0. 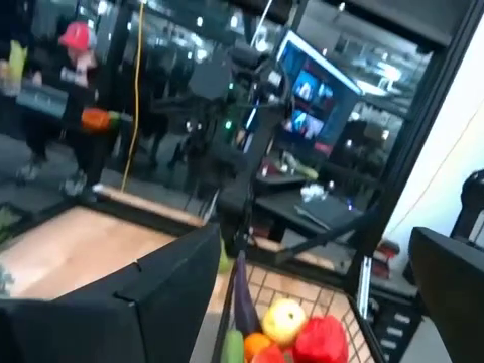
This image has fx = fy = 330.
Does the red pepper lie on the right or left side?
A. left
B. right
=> B.
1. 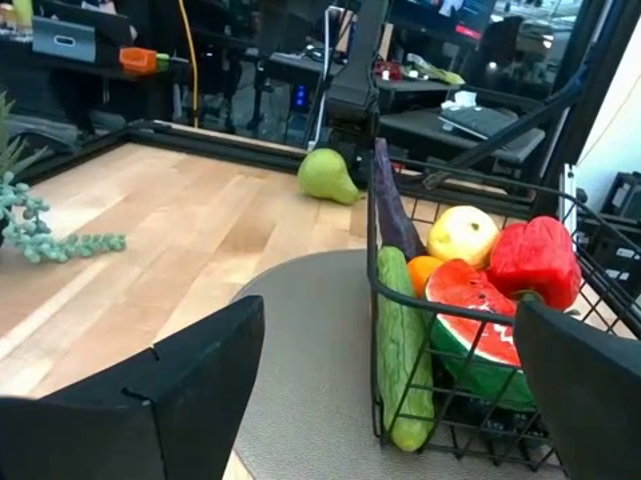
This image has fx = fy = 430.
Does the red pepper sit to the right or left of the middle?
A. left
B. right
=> B.
